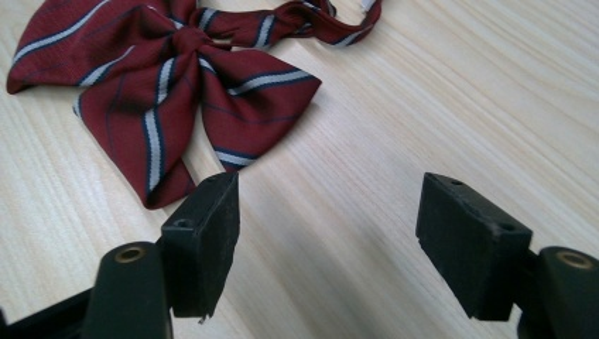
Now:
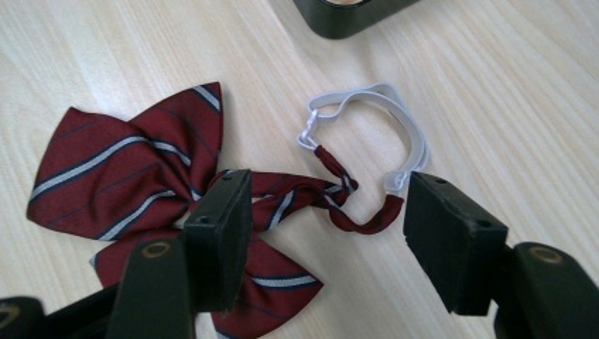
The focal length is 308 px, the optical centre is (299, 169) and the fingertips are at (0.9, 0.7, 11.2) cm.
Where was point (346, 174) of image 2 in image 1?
[327, 1]
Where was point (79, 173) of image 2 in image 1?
[60, 36]
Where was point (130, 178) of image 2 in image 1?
[111, 24]
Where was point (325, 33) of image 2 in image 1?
out of view
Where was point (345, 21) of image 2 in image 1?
out of view
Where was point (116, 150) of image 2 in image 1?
[96, 10]
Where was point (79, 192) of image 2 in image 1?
[61, 50]
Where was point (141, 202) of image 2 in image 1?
[125, 49]
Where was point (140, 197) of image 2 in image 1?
[123, 45]
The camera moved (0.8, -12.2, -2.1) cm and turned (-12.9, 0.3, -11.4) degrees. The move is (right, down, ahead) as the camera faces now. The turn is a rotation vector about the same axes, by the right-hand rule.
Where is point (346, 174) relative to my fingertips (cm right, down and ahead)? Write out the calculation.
Same point in image 1: (327, 1)
Lens distortion: small
Without the rotation = (327, 1) rotated by (12.9, -0.3, 11.4) degrees = (376, -92)
Shift in y = -92 − 174 = -266 px
Pixels from centre = -92 − 169 = -261 px
Depth = (focal length × move down − pixels from centre × move ahead) / shift = (308 × (-12.2) − (-261) × (-2.1)) / (-266) = (-3757.6 − 548.1) / (-266) = -4305.7 / (-266) = 16.2 cm
Right of the camera = (x − centre x) × depth / focal length = (346 − 299) × 16.2 / 308 = 2.5 cm
Down from the camera = (y − centre y) × depth / focal length = (174 − 169) × 16.2 / 308 = 0.3 cm
Offset = (right, down, depth) − fingertips = (2.5, 0.3, 16.2) − (0.9, 0.7, 11.2) = (1.6, -0.4, 5.0) cm
Would closing now pinch that exact spot? no
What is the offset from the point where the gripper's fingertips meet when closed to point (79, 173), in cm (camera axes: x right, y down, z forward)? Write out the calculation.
Same point in image 1: (60, 36)
Lens distortion: small
Without the rotation = (60, 36) rotated by (12.9, -0.3, 11.4) degrees = (63, -113)
Shift in y = -113 − 173 = -286 px
Pixels from centre = -113 − 169 = -282 px
Depth = (focal length × move down − pixels from centre × move ahead) / shift = (308 × (-12.2) − (-282) × (-2.1)) / (-286) = (-3757.6 − 592.2) / (-286) = -4349.8 / (-286) = 15.2 cm
Right of the camera = (x − centre x) × depth / focal length = (79 − 299) × 15.2 / 308 = -10.9 cm
Down from the camera = (y − centre y) × depth / focal length = (173 − 169) × 15.2 / 308 = 0.2 cm
Offset = (right, down, depth) − fingertips = (-10.9, 0.2, 15.2) − (0.9, 0.7, 11.2) = (-11.8, -0.5, 4.0) cm
Would closing now pinch that exact spot? no
